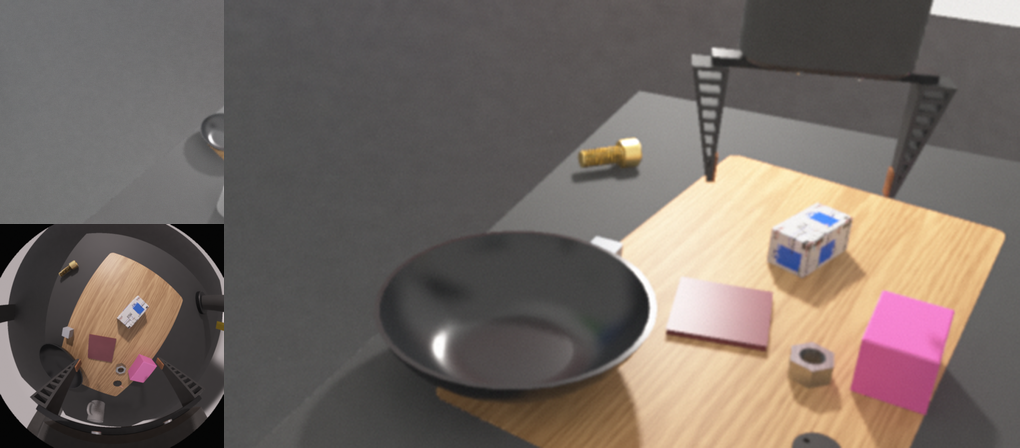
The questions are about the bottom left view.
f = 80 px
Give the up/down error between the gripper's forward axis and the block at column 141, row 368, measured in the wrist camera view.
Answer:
down by 5.6 centimetres
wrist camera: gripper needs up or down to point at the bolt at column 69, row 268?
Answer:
up
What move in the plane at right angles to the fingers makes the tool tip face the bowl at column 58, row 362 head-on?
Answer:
left by 19.1 centimetres / down by 8.1 centimetres
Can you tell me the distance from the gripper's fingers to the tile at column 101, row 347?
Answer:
9.4 centimetres
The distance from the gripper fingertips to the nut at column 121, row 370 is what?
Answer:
11.9 centimetres
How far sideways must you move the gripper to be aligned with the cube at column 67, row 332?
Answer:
left by 11.5 centimetres
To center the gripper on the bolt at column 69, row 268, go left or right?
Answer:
left
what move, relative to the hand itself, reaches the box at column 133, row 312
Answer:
right by 2.9 centimetres / up by 6.5 centimetres / forward by 6.2 centimetres
